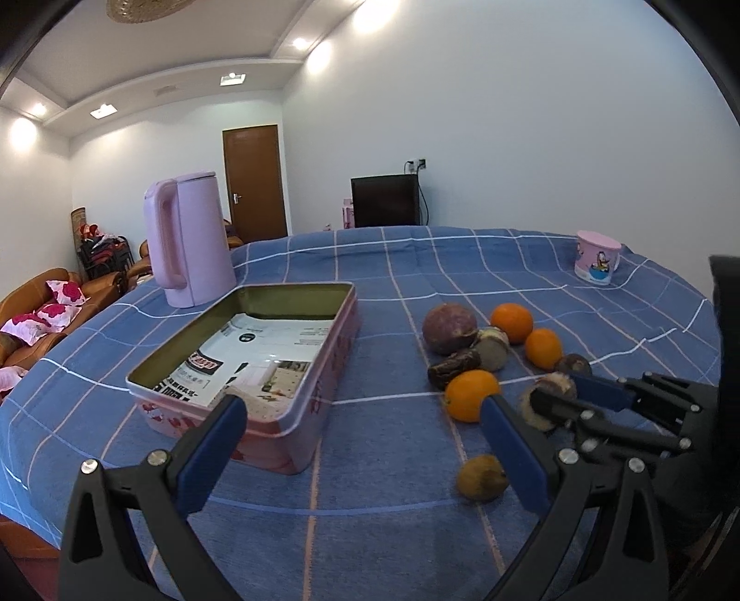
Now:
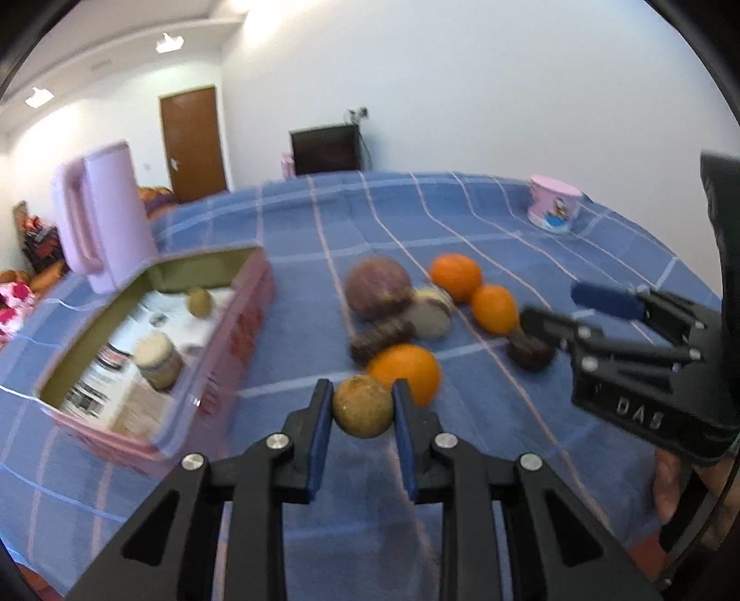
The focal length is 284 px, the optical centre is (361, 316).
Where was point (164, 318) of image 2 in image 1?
[253, 336]
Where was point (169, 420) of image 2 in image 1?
[289, 410]
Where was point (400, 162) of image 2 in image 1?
[456, 213]
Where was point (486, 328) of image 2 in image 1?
[535, 364]
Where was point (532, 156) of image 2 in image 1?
[579, 209]
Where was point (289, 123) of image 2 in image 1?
[349, 169]
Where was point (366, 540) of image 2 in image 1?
[440, 515]
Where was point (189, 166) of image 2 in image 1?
[249, 200]
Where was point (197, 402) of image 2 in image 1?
[311, 400]
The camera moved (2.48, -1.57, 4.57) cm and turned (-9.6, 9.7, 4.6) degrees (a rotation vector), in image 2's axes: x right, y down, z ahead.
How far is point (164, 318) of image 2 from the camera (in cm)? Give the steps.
Same point in image 1: (253, 336)
Lens distortion: too large to triangulate
Depth ≈ 22.9 cm
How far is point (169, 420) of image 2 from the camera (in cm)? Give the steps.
Same point in image 1: (289, 410)
Lens distortion: too large to triangulate
Depth ≈ 9.3 cm
